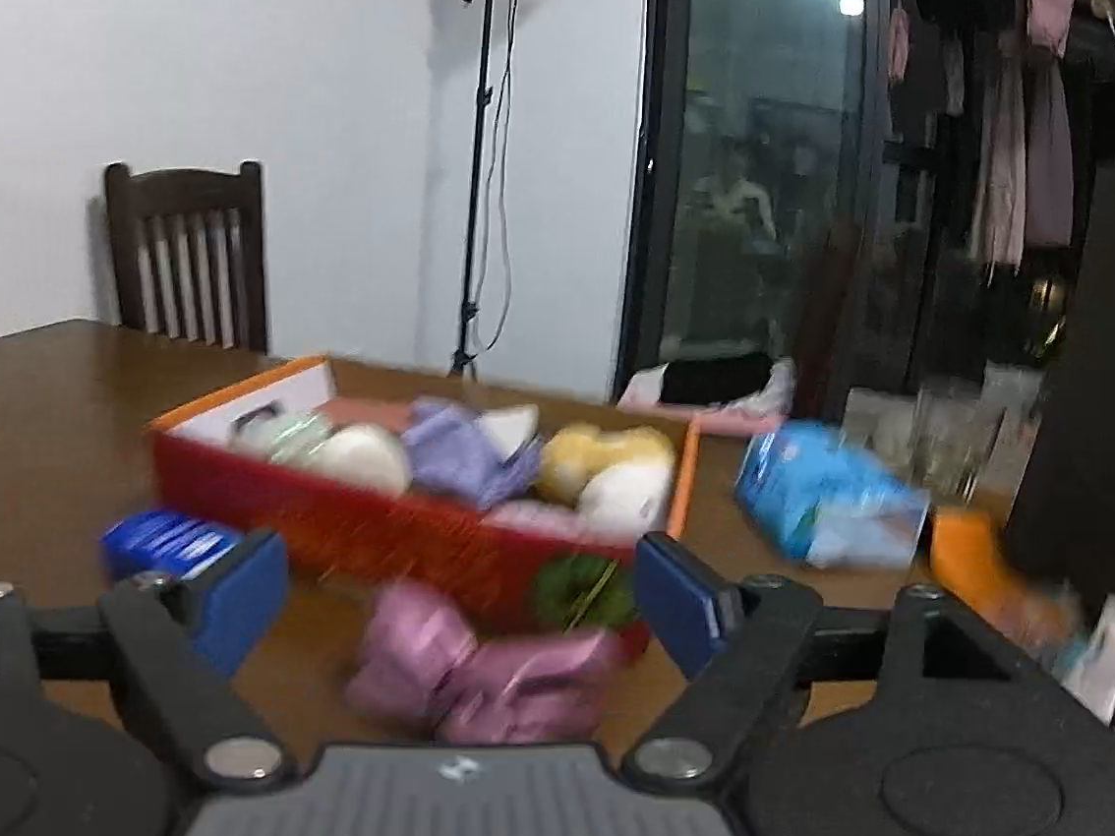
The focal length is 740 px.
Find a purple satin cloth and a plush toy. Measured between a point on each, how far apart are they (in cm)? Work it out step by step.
Purple satin cloth: at (424, 671), depth ~ 28.9 cm
Plush toy: at (577, 453), depth ~ 50.9 cm
Difference across the image ~ 11.8 cm
Depth difference = 50.9 - 28.9 = 22.0 cm
Distance = sqrt(difference across the image**2 + depth difference**2) = sqrt(11.8**2 + 22.0**2) = 25.0 cm
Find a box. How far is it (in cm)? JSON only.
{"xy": [337, 529], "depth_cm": 39.3}
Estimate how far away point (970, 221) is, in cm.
254.9
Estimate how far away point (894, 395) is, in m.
3.079
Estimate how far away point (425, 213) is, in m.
2.066
